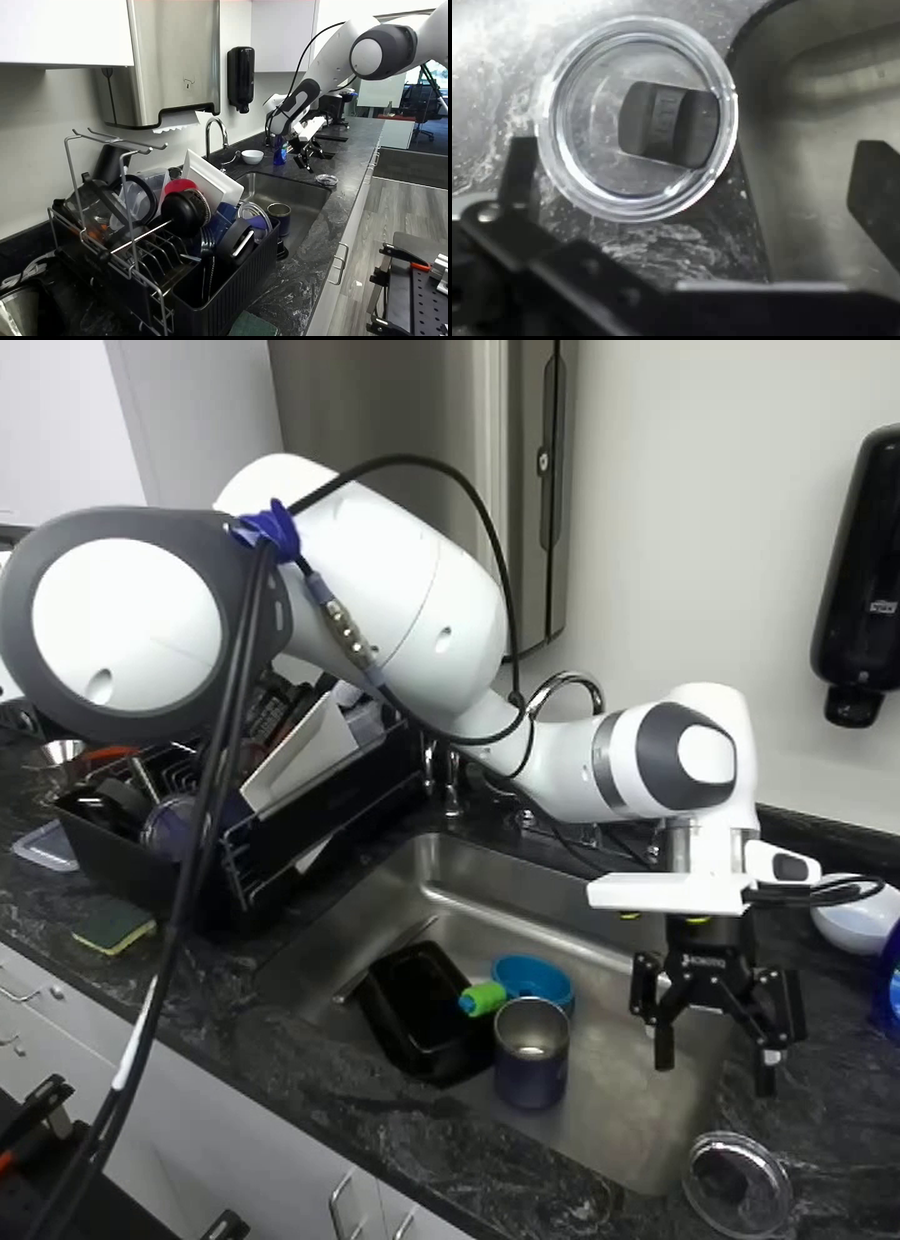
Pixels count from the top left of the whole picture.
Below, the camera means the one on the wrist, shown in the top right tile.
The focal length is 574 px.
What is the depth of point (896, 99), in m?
0.33
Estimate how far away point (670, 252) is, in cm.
24.5
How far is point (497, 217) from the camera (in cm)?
11.4
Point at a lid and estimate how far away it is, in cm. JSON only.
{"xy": [593, 118], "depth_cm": 26.5}
